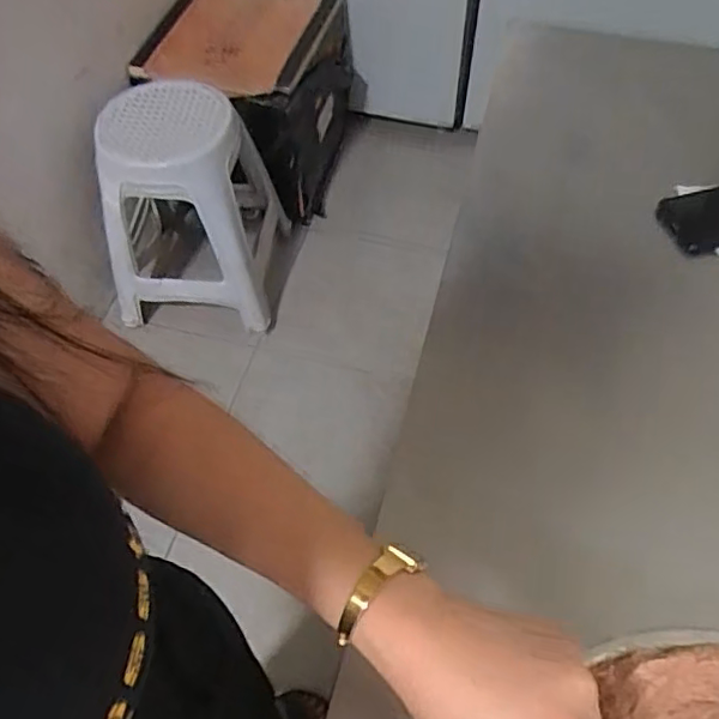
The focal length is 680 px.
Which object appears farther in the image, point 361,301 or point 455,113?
point 455,113

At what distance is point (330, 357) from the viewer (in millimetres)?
1654

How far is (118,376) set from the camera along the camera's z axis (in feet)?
1.08

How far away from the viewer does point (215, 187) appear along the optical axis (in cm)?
139.8

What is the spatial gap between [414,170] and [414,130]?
0.787 ft

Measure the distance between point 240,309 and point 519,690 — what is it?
4.558 ft

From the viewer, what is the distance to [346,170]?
6.453 ft

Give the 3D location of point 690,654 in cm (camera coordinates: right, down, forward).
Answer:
(19.2, 17.1, 39.5)

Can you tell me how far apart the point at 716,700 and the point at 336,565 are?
0.776 ft

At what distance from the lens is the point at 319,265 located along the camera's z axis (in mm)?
1797

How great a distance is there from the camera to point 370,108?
2.10 metres

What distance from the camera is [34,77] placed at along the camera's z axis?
138.8 centimetres

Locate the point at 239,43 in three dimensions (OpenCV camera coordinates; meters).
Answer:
(-0.299, -0.784, 1.694)

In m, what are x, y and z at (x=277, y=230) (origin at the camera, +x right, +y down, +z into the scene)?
(-0.230, -0.360, 1.909)

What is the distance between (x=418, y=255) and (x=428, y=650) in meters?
1.46

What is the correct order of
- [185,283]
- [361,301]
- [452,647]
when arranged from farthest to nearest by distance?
[361,301] → [185,283] → [452,647]

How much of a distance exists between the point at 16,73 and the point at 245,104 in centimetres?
48.0

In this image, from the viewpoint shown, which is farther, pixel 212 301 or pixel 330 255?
pixel 330 255

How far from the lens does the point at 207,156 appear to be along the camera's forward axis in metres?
1.35

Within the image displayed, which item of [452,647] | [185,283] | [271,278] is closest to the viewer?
[452,647]

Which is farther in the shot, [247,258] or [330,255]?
[330,255]

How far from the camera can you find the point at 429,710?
301mm

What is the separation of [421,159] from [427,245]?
1.065ft
